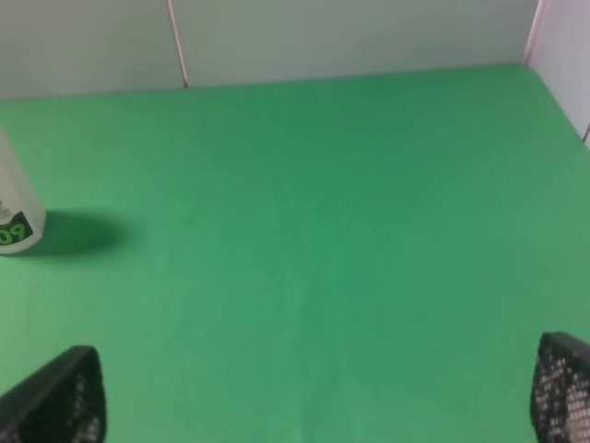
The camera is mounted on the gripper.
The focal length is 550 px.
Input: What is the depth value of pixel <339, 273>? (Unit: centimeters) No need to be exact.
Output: 47 cm
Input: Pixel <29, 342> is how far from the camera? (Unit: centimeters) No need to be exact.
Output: 42 cm
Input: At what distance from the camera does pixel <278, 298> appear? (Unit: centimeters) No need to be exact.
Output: 45 cm
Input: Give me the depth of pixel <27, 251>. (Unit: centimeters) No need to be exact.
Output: 48 cm
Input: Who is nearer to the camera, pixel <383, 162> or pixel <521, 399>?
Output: pixel <521, 399>
